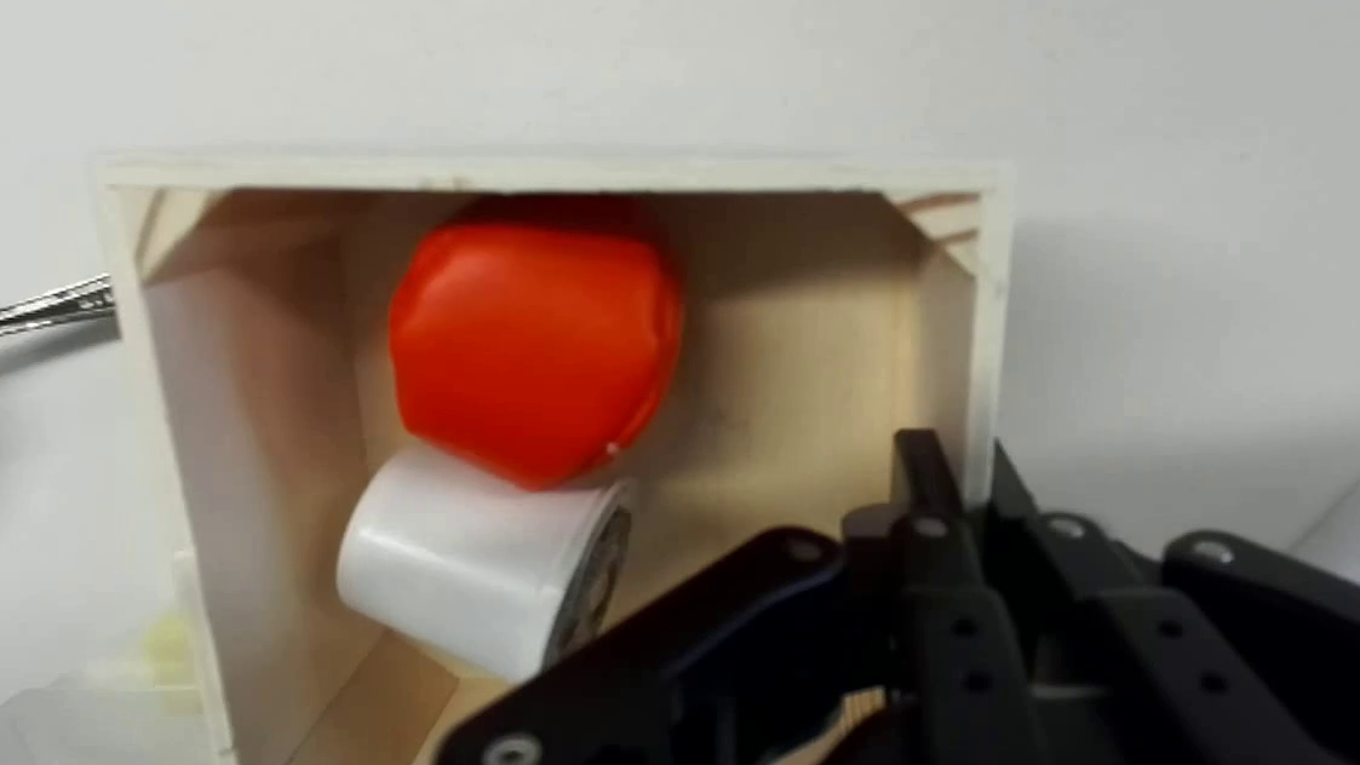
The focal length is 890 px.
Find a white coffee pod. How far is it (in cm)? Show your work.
Location: (462, 562)
Edge pixels: (342, 543), (609, 590)
Size in pixels = sqrt((609 - 342)^2 + (590 - 543)^2) = 271 px
True size: about 4.8 cm
Depth = focal length * true size / size in pixels = 890 * 4.8 / 271 = 15.8 cm
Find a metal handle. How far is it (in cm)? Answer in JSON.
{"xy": [68, 303], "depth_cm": 25.6}
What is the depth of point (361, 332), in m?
0.183
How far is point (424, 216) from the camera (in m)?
0.179
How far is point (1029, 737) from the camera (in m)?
0.079
